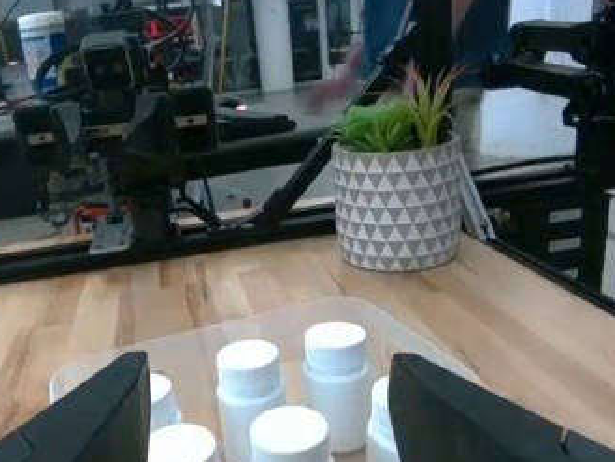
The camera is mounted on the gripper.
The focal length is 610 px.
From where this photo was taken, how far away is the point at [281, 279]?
63.8 centimetres.
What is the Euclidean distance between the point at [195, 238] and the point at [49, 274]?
18.3 centimetres.
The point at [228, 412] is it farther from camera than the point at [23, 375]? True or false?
False.
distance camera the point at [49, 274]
69.8 centimetres.
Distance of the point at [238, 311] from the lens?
57.0 centimetres.
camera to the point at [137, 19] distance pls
57.1 centimetres.
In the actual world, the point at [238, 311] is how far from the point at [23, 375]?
20.2 centimetres.
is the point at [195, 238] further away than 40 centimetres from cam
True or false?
True.
